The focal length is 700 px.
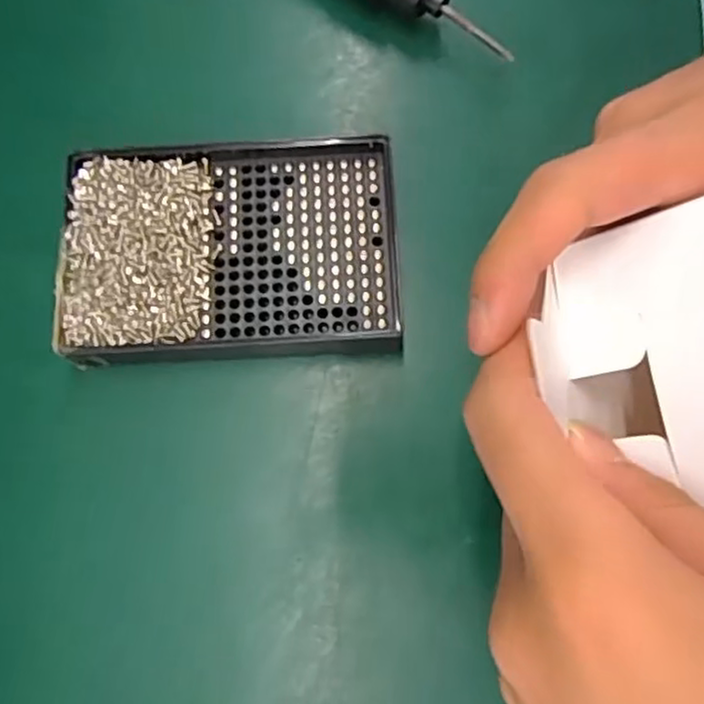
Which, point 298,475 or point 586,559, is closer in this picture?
point 586,559

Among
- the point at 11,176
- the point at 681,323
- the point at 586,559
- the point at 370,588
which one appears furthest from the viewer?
the point at 11,176

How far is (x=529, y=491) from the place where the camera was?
0.483ft

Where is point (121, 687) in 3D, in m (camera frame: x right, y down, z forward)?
(-0.090, 0.131, 0.274)

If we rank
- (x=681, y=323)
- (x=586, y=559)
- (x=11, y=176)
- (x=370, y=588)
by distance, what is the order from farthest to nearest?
(x=11, y=176), (x=370, y=588), (x=681, y=323), (x=586, y=559)

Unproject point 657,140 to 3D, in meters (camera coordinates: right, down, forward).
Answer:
(0.076, -0.052, 0.173)

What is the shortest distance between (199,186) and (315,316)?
75 mm

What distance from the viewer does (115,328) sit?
27.8 centimetres

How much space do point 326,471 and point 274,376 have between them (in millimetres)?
46

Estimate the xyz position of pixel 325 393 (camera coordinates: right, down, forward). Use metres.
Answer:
(-0.011, 0.017, 0.296)

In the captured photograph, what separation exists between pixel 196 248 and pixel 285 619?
15.4 centimetres

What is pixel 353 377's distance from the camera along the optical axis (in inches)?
11.68

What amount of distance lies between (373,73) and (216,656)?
0.269 meters

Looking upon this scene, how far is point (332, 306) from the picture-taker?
28.9 centimetres

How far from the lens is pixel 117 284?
0.281 meters

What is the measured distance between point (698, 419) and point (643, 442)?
1.6 centimetres

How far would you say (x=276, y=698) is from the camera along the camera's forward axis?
0.878ft

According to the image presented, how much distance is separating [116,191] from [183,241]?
3.4cm

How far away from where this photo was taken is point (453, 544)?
0.278 metres

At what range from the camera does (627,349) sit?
7.26 inches

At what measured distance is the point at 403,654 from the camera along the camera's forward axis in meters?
0.270

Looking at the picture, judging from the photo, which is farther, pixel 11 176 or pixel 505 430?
pixel 11 176
